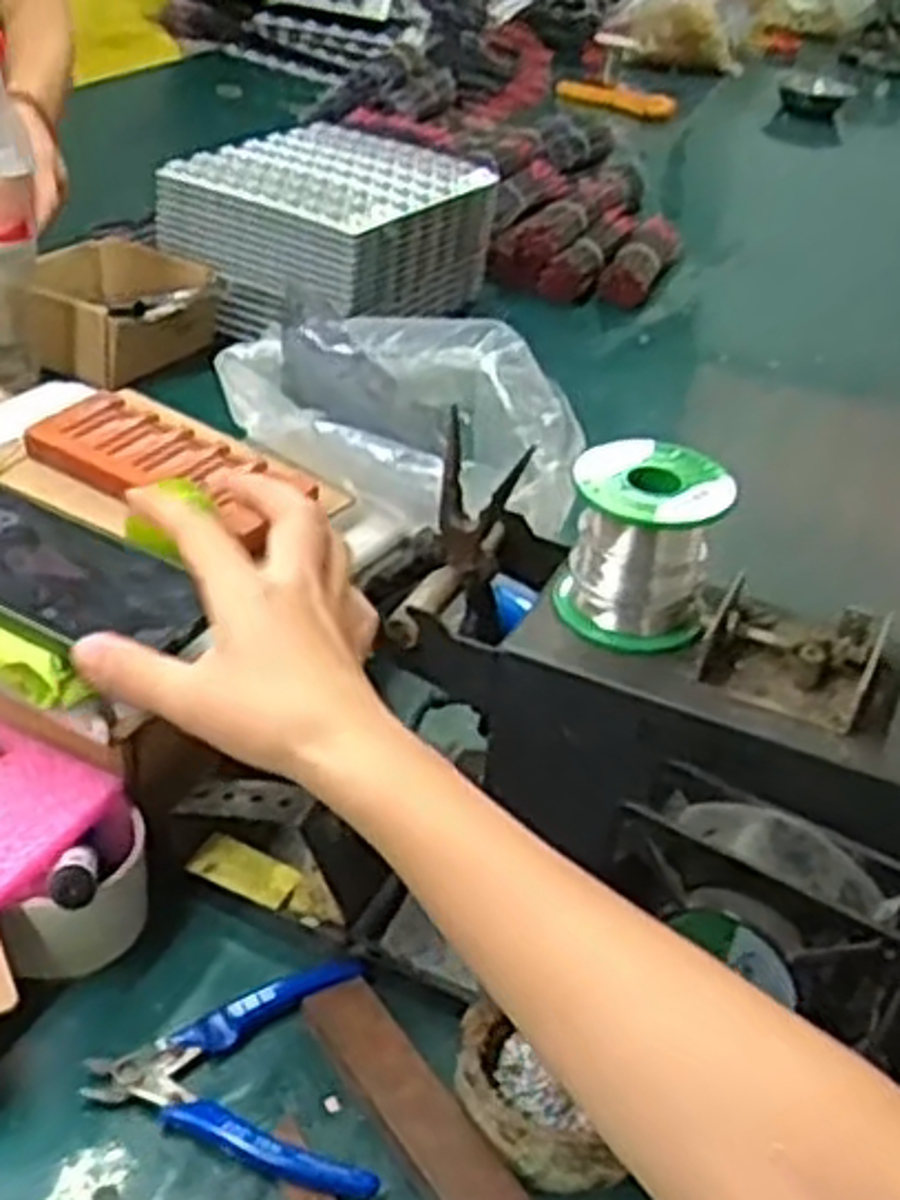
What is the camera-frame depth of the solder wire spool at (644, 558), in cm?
54.5
